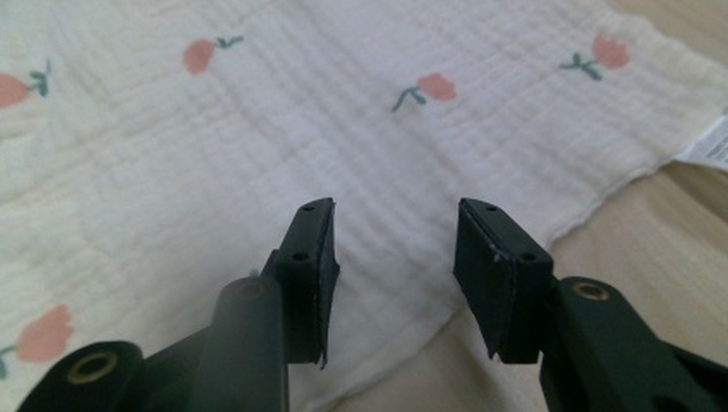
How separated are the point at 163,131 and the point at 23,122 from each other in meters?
0.057

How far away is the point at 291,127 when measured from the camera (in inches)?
5.46

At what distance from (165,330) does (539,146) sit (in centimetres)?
13.7

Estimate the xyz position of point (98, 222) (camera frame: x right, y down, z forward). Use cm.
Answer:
(-8.9, 0.6, 12.4)

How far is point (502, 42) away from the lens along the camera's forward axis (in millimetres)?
156

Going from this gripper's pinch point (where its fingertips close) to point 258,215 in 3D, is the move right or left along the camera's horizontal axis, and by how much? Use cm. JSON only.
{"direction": "left", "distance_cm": 4.3}

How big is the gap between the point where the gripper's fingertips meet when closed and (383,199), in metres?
0.016

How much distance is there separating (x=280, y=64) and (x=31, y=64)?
0.347 feet

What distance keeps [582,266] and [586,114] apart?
6.1 cm

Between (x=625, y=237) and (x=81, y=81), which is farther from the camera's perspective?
(x=81, y=81)

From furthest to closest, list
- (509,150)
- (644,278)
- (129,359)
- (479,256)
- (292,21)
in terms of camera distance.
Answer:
(292,21) > (509,150) > (644,278) > (479,256) > (129,359)

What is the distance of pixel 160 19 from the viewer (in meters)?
0.166

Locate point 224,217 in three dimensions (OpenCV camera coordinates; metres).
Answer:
(-0.046, 0.004, 0.122)

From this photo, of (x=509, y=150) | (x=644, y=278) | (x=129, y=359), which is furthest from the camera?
(x=509, y=150)

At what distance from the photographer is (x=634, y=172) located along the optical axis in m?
0.129

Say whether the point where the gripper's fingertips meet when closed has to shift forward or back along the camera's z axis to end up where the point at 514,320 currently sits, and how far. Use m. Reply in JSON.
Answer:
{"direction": "back", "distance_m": 0.042}

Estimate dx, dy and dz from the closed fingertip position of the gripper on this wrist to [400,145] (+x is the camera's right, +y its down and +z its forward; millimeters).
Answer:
(5, -28, 23)

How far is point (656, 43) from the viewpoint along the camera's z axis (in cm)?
15.5

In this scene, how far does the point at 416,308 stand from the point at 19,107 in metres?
0.170

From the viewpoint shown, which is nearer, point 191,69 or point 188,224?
point 188,224

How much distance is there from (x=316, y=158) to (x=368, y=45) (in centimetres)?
5.9

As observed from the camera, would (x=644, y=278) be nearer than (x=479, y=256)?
No

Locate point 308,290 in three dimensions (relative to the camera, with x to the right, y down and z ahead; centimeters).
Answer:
(-1.0, 1.6, 7.0)

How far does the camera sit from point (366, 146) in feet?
0.442

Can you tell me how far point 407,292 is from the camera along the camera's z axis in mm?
113

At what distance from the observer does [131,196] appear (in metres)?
0.127

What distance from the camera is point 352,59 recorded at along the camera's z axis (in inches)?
6.03
